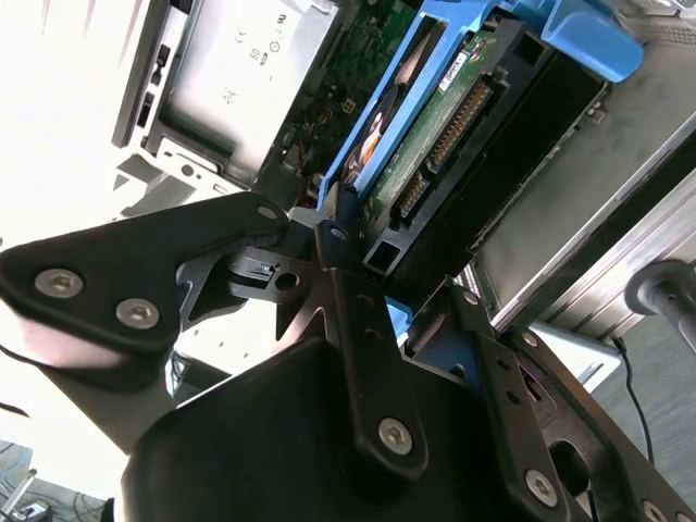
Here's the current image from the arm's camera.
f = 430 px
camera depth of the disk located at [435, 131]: 116 millimetres
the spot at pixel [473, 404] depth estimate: 88 millimetres
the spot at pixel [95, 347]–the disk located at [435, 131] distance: 94 millimetres
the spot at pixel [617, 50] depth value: 91 millimetres
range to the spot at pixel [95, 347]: 65 millimetres
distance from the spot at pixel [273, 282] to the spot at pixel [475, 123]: 66 millimetres
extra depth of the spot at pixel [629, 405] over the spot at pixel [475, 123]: 1731 millimetres
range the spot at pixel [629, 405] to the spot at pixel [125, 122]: 2189 millimetres
